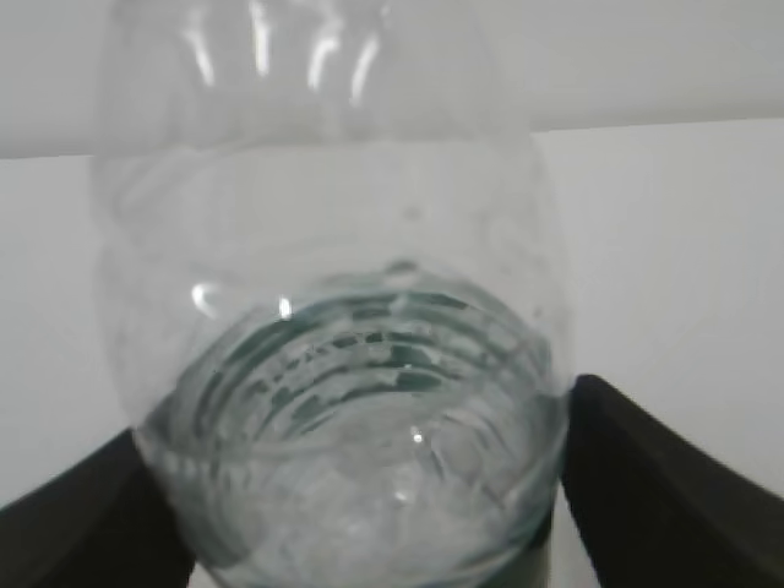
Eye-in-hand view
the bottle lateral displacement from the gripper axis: Left by 4 centimetres.
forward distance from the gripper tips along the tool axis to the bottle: 19 centimetres.
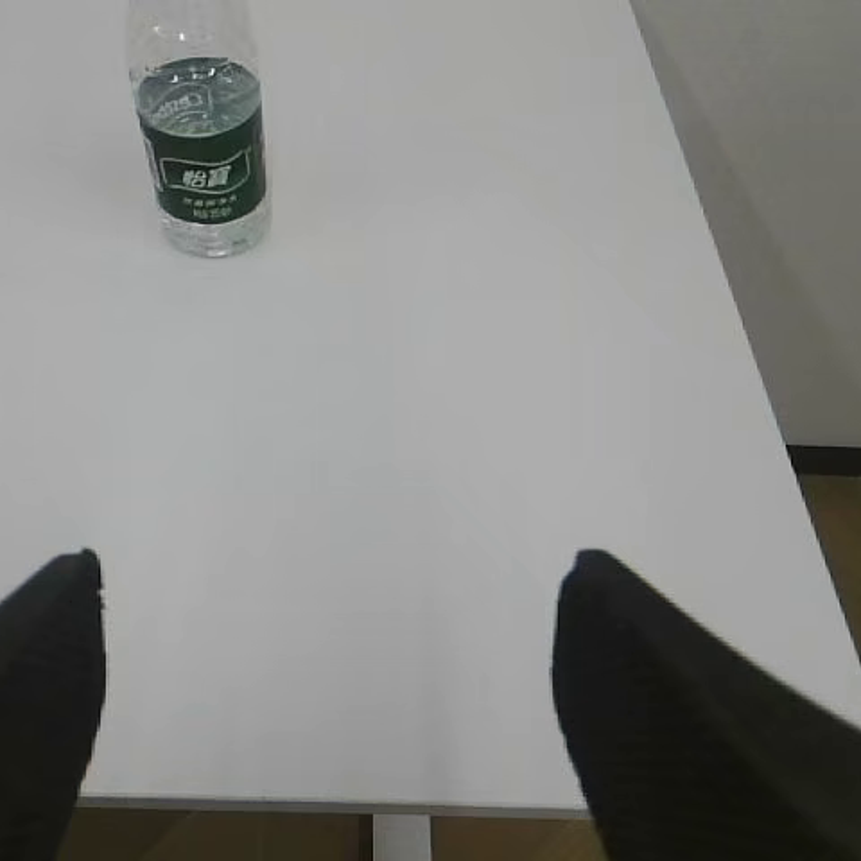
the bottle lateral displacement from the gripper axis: Left by 5 centimetres.
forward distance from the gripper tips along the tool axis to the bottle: 31 centimetres.
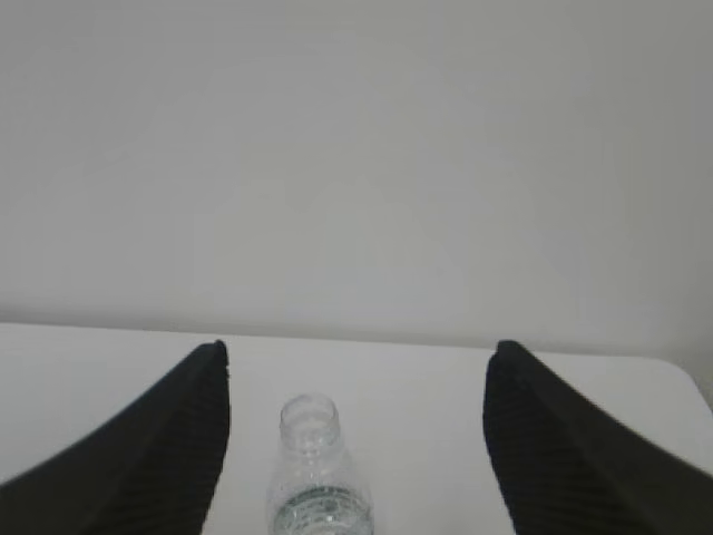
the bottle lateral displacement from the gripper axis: Left by 2 centimetres.
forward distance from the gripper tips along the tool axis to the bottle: 11 centimetres.
